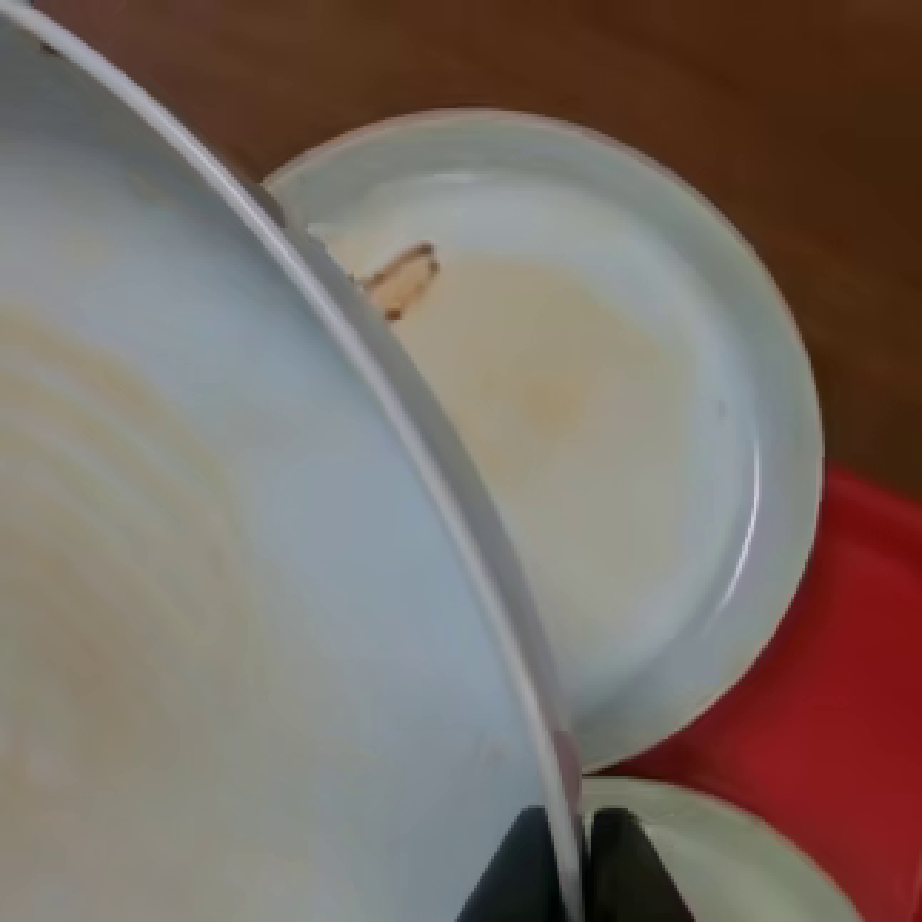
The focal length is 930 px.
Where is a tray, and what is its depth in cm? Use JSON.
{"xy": [857, 743], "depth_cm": 28.9}
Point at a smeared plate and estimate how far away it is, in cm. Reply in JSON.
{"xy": [572, 289], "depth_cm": 27.5}
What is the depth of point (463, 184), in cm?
26.5
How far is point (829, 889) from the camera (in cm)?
25.2
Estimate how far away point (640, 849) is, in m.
0.081
